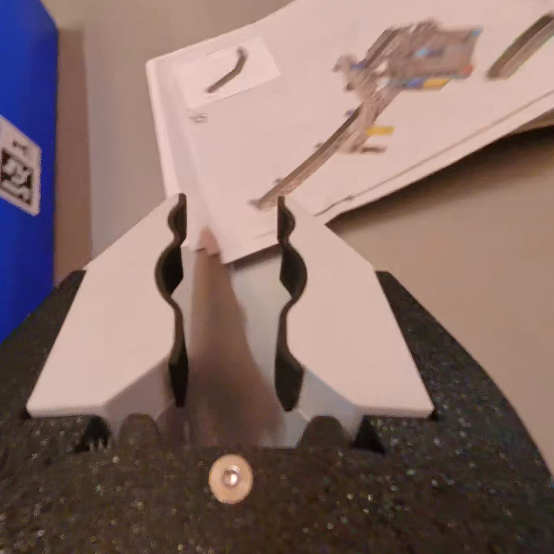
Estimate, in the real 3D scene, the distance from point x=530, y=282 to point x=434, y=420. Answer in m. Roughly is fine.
0.11 metres.

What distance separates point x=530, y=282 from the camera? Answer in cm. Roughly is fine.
15 centimetres.

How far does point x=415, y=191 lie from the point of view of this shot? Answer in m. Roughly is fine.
0.16 metres.

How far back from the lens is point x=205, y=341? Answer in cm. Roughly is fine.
16 centimetres.

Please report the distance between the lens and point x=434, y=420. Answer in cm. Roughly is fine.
7 centimetres.

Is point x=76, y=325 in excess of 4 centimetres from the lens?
Yep.

